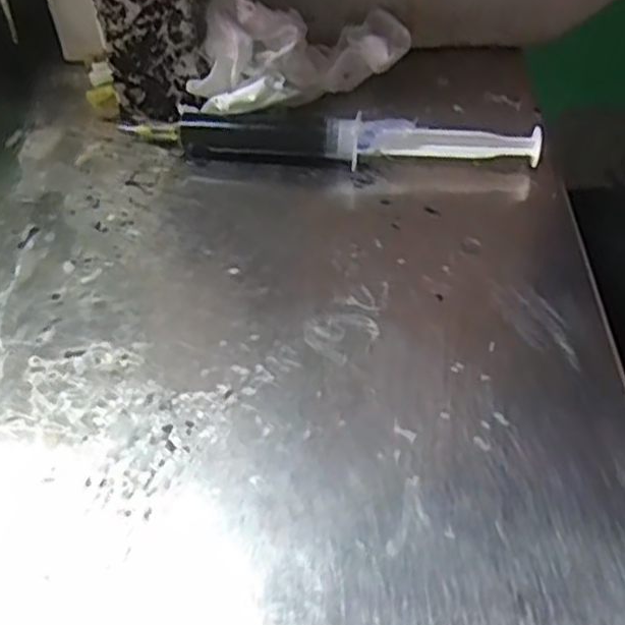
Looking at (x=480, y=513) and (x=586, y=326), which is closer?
(x=480, y=513)

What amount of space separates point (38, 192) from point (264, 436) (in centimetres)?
15.2

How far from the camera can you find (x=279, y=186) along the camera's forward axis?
1.069ft

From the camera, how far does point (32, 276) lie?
29.7 cm

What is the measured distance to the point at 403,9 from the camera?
0.359 meters

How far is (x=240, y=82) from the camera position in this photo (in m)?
0.339

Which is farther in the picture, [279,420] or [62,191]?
[62,191]

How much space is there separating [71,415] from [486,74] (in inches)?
9.67

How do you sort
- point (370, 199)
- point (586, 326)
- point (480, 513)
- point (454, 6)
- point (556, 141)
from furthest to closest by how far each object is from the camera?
point (556, 141)
point (454, 6)
point (370, 199)
point (586, 326)
point (480, 513)

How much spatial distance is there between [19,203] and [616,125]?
114.3 cm

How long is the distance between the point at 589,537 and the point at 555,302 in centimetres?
8.9

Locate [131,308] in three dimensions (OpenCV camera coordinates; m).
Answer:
(-0.068, -0.001, 0.287)

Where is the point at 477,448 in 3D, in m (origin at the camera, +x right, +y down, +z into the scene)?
(0.054, 0.044, 0.251)

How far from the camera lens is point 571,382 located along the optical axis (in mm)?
266

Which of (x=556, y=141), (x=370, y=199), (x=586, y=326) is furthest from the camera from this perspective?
(x=556, y=141)

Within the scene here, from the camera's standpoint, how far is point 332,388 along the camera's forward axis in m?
0.266

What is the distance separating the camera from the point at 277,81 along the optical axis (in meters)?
0.333

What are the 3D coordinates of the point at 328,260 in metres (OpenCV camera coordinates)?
(0.006, -0.020, 0.299)

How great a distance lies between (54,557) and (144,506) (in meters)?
0.030

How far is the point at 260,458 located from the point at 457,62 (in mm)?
221

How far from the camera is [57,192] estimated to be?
0.322m

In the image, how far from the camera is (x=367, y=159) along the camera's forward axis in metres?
0.325

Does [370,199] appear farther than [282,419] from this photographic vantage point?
Yes
